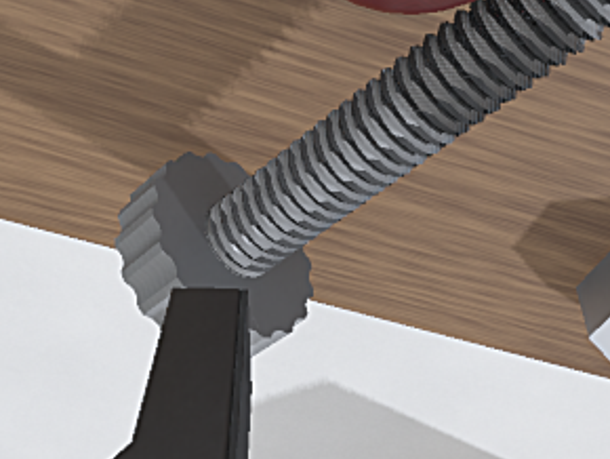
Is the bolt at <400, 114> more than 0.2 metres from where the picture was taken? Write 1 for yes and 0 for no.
0
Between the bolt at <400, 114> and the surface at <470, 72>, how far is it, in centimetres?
1.3 centimetres.
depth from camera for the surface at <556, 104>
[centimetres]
15.5 centimetres.
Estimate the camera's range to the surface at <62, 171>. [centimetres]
17.2 centimetres.
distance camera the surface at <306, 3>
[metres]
0.141 metres.
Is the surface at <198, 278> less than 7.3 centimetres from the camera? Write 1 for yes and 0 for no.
0
